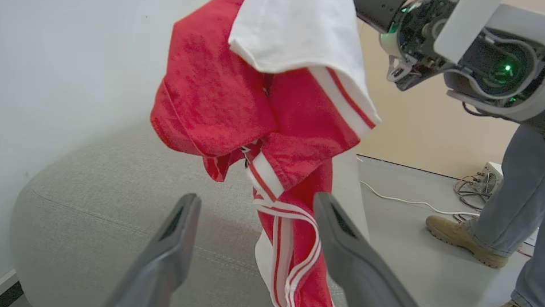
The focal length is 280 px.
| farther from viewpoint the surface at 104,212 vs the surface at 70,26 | surface at 70,26 |
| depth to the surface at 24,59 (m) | 0.46 |
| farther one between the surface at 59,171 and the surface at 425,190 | surface at 425,190 |
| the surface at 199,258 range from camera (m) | 0.34 |
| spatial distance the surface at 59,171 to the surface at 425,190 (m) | 1.57 |
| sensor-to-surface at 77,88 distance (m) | 0.59 |
